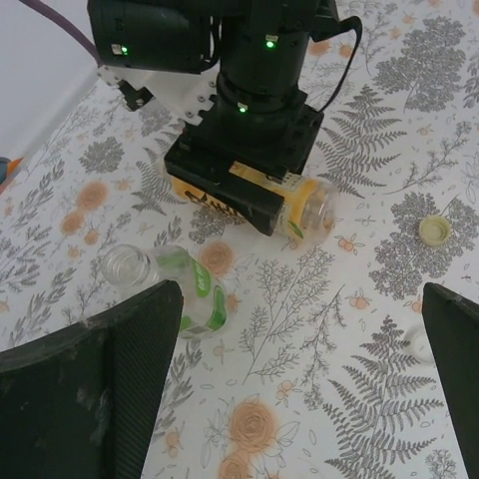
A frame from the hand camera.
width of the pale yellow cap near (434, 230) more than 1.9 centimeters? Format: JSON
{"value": true}
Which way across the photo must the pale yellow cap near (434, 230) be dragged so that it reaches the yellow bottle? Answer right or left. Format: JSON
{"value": "left"}
